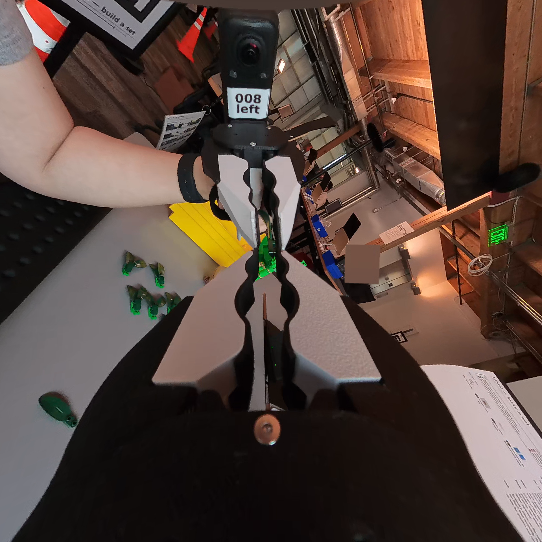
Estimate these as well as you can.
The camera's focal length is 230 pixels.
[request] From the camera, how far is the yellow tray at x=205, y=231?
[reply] Depth: 580 millimeters.
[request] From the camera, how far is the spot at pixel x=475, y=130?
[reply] Depth: 2528 millimeters.
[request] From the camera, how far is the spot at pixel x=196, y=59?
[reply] Depth: 4305 millimeters.
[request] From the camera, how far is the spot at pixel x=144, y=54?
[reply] Depth: 2605 millimeters.
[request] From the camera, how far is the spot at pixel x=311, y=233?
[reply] Depth: 3132 millimeters.
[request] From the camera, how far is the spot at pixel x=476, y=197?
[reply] Depth: 3162 millimeters.
